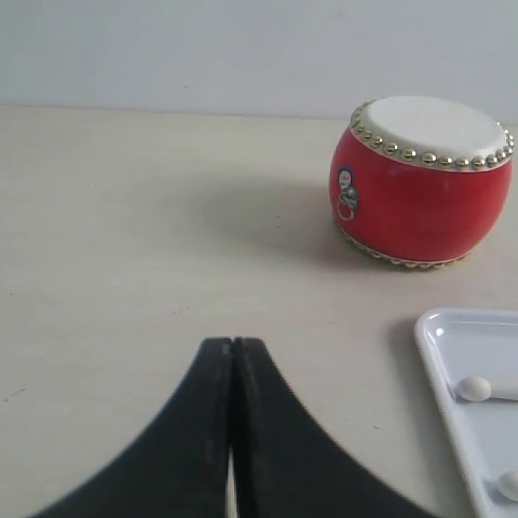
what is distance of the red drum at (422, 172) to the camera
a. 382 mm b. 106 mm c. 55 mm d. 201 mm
a.
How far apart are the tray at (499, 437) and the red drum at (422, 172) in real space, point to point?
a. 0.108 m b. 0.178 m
b.
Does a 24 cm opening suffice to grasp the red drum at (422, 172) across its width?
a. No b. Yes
b.
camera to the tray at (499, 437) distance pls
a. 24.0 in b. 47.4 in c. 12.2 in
c.
